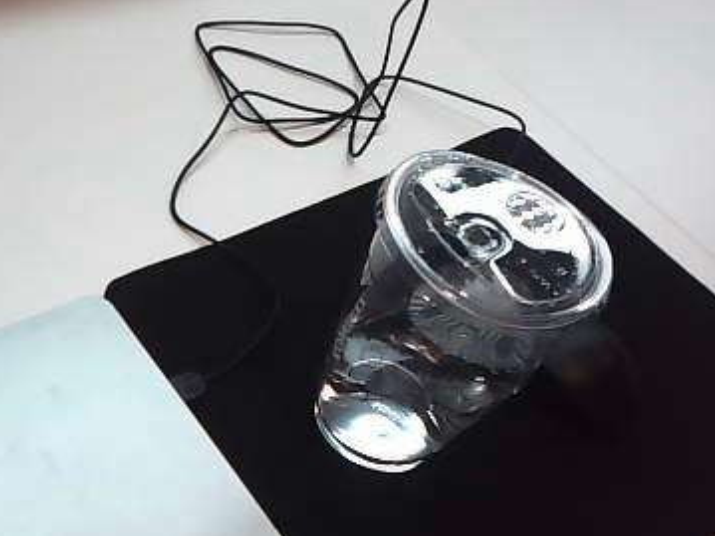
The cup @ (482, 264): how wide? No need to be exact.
Somewhere near 3 in.
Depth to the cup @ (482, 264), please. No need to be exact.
14 in from the camera.
